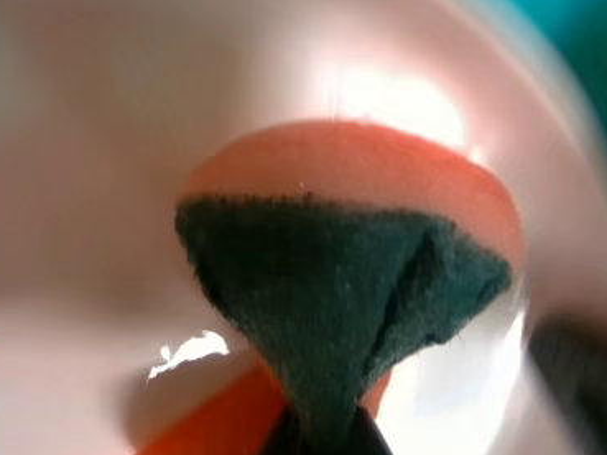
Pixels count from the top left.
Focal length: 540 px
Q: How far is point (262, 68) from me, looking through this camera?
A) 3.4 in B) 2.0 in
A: A
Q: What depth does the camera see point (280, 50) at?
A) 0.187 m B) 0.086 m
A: B
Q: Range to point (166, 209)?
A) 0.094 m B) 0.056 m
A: A
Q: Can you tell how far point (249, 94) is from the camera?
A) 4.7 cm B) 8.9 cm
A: B
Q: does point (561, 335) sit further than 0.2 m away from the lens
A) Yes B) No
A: B
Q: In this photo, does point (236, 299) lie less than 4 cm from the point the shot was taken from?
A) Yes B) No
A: B
